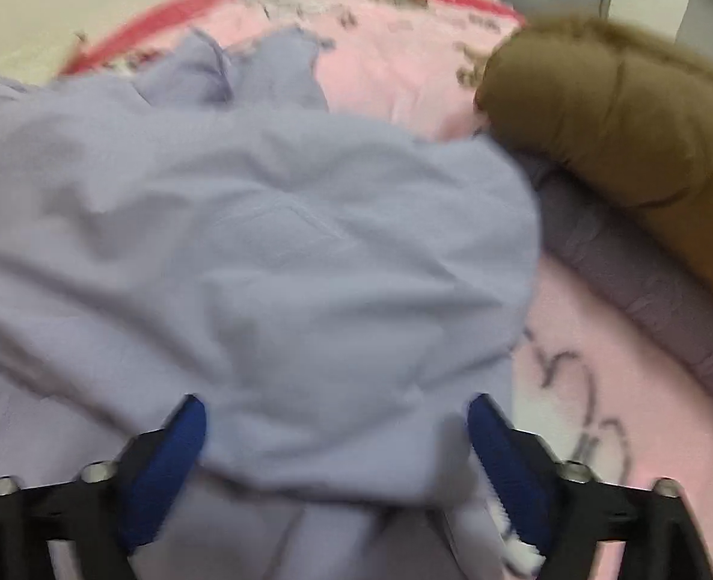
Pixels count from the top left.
brown puffy coat (x, y) ... column 639, row 162
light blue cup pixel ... Not visible.
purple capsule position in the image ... Purple capsule not found.
